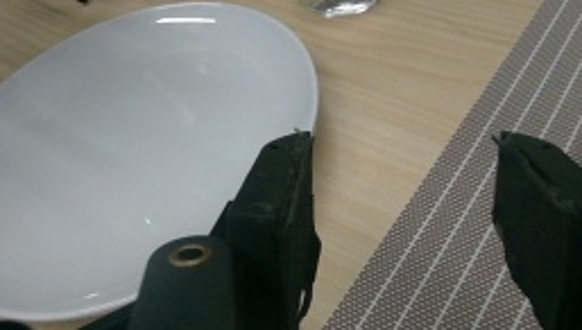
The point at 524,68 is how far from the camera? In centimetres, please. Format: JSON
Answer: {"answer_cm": 25.1}
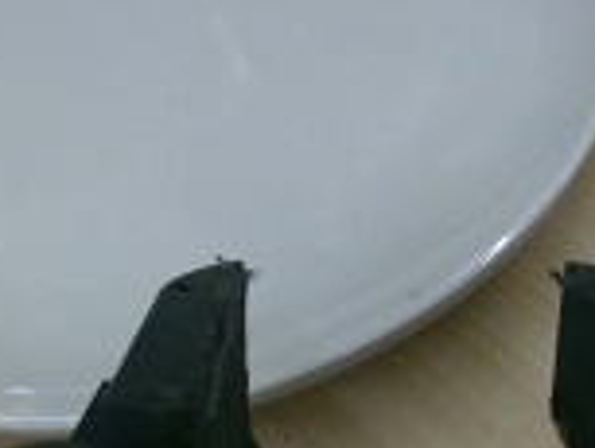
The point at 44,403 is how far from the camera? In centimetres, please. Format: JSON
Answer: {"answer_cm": 14.0}
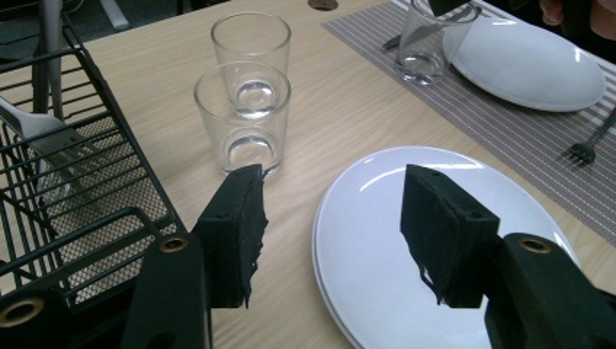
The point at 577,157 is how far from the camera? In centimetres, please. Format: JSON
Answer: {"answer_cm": 34.0}
